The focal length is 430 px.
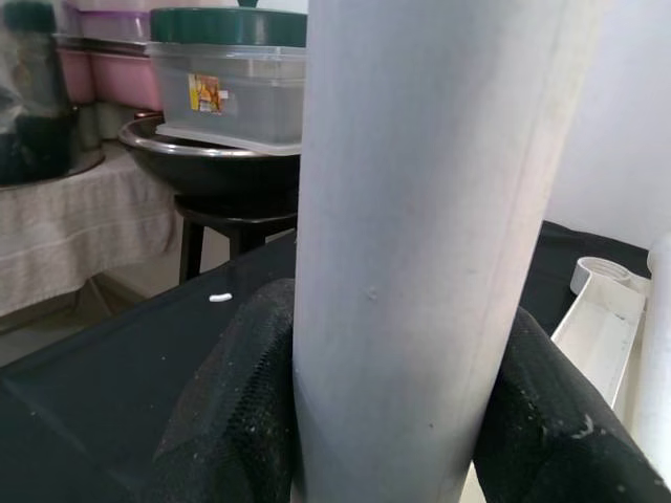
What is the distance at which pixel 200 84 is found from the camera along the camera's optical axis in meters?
0.637

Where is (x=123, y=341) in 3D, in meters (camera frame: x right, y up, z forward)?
(-0.179, -0.077, 0.351)

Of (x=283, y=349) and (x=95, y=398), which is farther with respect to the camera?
(x=95, y=398)

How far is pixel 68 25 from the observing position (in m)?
0.732

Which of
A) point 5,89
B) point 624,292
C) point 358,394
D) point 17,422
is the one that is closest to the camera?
point 358,394

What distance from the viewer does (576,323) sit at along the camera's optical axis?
0.402 m

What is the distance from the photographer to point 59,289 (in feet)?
2.414

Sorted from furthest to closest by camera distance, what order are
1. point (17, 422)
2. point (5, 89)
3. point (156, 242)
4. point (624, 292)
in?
1. point (156, 242)
2. point (5, 89)
3. point (624, 292)
4. point (17, 422)

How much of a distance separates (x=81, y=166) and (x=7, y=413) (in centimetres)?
58.6

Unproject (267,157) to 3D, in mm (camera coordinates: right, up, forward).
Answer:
(-99, 131, 603)

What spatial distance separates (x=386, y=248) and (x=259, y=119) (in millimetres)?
596

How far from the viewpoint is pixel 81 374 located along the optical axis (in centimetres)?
31.5

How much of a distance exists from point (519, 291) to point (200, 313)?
37.0cm

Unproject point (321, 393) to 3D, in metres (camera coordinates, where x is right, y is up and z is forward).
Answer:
(-0.002, -0.022, 0.063)

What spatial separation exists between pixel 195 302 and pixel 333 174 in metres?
0.385

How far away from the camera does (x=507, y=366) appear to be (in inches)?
2.55

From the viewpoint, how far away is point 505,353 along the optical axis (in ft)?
0.219

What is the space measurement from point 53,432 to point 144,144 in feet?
1.500

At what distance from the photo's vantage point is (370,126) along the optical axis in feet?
0.171

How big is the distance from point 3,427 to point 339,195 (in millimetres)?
328

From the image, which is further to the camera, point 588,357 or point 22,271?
point 22,271

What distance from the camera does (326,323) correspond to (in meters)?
0.060

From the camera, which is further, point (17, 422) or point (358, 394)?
point (17, 422)
